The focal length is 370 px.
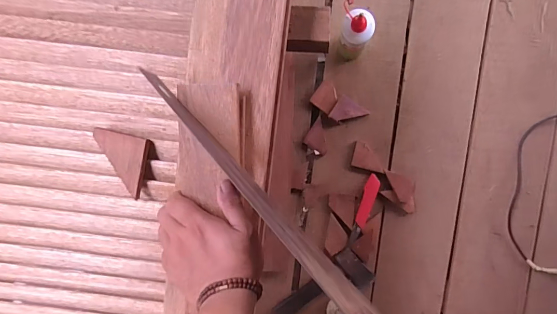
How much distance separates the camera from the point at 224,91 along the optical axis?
15.62 inches

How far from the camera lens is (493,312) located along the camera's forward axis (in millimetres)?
892

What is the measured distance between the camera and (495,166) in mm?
853

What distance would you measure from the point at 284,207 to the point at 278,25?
1.856 ft

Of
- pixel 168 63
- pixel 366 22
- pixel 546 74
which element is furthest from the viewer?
pixel 546 74

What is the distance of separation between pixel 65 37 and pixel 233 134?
0.246 m

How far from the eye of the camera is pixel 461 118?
0.860 m

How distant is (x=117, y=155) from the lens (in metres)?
0.452

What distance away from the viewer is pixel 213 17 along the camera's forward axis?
1.391ft

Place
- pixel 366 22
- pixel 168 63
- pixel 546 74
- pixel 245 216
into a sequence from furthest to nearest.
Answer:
1. pixel 546 74
2. pixel 366 22
3. pixel 168 63
4. pixel 245 216

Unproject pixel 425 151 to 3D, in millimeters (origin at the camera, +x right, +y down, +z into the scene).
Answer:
(366, -14, 883)

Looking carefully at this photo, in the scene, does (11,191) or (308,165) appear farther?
(308,165)

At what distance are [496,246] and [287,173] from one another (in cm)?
55.3

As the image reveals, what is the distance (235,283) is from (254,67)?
0.231 m

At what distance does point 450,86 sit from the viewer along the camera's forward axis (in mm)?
855

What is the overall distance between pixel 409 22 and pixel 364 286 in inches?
26.19

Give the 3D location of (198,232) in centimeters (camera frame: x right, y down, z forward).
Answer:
(-8.1, 7.7, 38.4)

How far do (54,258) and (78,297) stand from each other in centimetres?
5.8

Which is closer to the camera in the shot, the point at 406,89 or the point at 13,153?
the point at 13,153

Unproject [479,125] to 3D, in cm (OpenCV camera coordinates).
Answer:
(49.0, -7.6, 85.2)

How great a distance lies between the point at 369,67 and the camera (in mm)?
869

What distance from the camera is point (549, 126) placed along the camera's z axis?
822 mm

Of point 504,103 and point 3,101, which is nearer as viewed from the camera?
point 3,101
